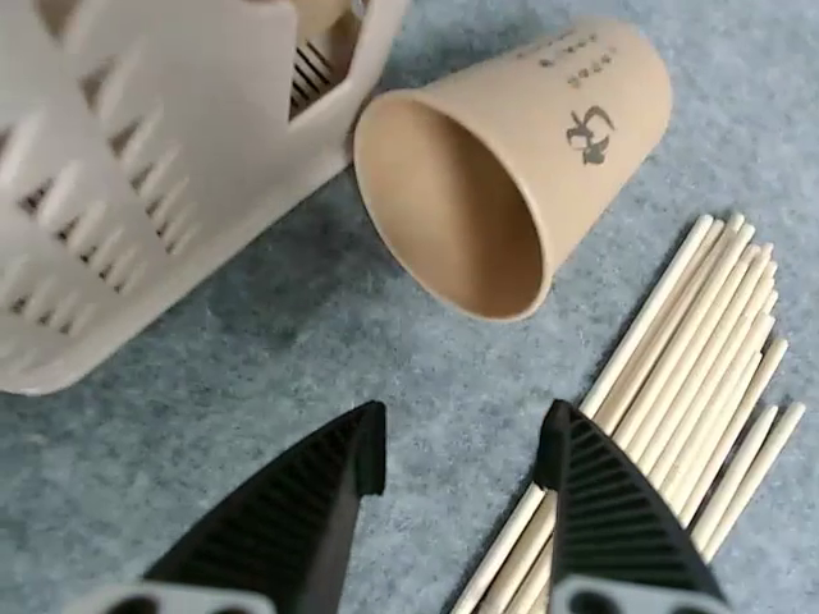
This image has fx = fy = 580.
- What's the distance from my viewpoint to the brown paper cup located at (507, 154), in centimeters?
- approximately 14.1 cm
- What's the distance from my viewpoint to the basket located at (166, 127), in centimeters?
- approximately 10.1 cm
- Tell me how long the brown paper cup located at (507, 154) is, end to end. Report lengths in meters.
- approximately 0.102 m
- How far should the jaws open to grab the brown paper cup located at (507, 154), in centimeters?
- approximately 6.2 cm
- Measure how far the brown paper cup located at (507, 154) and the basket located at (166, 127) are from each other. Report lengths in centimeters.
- approximately 7.7 cm
